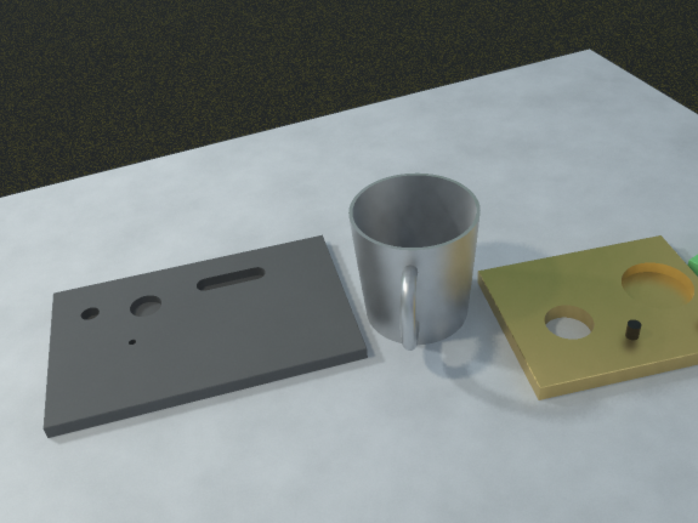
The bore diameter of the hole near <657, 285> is 5.1 centimeters.
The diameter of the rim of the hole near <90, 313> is 1.4 centimeters.
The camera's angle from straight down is 51 degrees.
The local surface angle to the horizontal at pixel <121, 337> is 0 degrees.
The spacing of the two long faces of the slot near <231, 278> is 1.5 centimeters.
